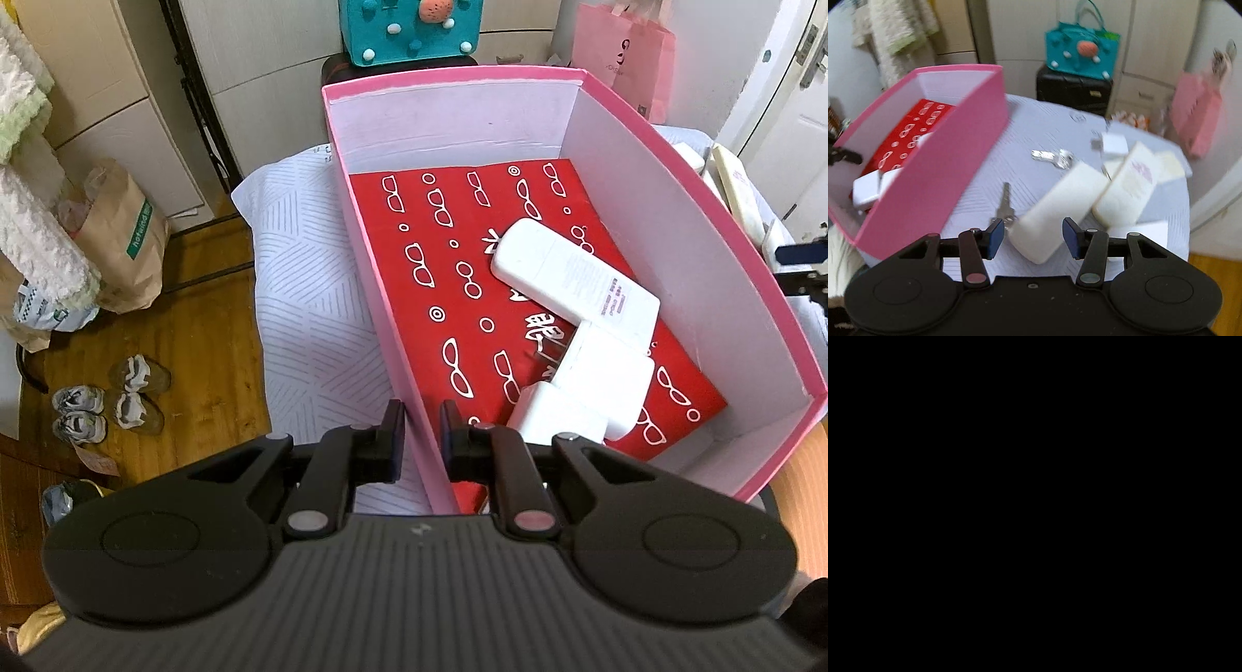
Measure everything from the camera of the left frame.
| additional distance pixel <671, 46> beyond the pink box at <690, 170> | 15.4in |
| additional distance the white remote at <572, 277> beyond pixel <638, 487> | 7.1in |
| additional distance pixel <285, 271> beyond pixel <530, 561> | 9.0in |
